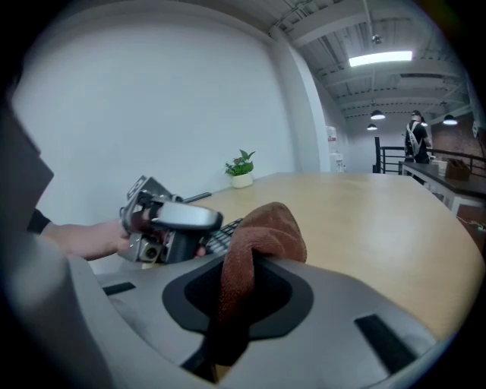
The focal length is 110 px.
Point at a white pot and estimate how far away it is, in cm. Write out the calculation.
Position in the image: (245, 180)
Edges: (232, 183), (252, 178)
Apparent span = sqrt((252 - 232)^2 + (183 - 178)^2) = 21 px
Real span ≈ 12.1 cm
Depth = focal length * real span / apparent span = 110 * 12.1 / 21 = 63.4 cm
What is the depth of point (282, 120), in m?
1.085
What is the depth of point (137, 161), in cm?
46.4
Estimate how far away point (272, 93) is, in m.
0.977
